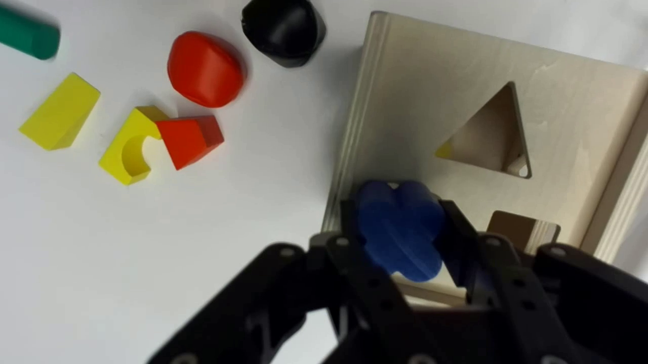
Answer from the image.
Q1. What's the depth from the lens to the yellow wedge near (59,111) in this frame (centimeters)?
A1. 31.5

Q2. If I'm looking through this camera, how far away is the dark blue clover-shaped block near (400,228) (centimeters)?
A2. 15.3

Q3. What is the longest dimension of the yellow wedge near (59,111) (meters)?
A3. 0.066

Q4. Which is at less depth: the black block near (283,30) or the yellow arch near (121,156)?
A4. black block

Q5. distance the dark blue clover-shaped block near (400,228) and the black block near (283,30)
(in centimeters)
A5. 17.1

